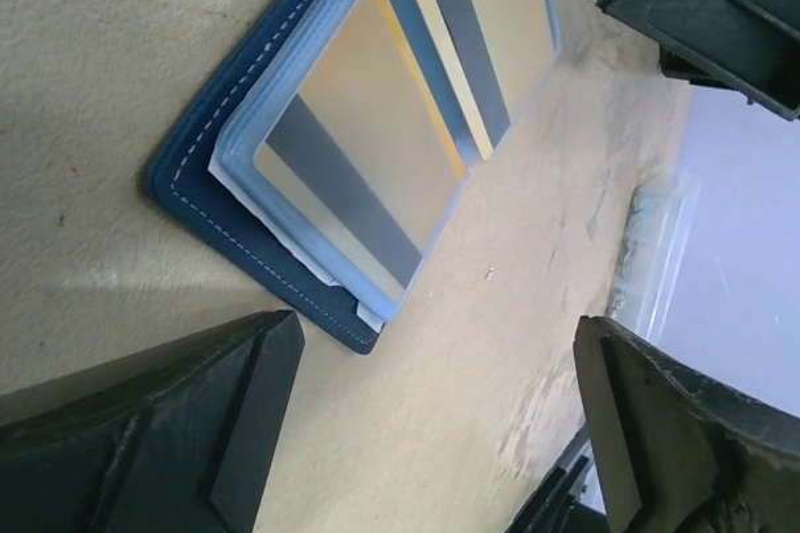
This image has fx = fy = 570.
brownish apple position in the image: not visible
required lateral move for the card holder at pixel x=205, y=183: left
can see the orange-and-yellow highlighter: no
